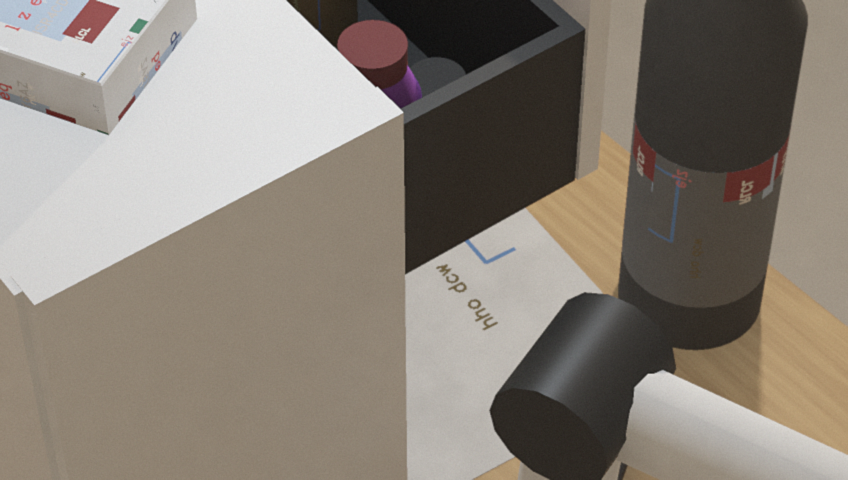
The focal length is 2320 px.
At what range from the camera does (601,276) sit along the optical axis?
143.5 centimetres

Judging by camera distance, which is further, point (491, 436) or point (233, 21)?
point (491, 436)

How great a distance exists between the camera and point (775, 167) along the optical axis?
1298 millimetres

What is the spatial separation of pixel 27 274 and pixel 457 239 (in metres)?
0.251

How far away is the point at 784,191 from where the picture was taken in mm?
2448

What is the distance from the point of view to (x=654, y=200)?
131.6 centimetres

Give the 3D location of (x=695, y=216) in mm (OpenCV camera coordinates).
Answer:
(153, -13, 1307)

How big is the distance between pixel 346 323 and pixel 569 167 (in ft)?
0.491

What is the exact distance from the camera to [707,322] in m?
1.376

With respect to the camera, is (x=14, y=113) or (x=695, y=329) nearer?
(x=14, y=113)

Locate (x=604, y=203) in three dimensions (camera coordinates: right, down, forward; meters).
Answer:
(0.115, -0.023, 1.476)

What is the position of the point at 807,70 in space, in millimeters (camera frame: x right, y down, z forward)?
(424, -187, 2570)

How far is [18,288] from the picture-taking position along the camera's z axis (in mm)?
858

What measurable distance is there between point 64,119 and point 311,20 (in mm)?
207

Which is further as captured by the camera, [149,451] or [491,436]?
[491,436]

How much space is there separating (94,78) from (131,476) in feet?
0.570

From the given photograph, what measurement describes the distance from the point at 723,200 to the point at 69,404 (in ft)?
1.657

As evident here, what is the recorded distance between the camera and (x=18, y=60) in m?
0.900

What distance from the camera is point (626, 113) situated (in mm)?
2526

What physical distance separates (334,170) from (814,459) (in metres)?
0.222

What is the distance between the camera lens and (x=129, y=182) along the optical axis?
89.4 centimetres
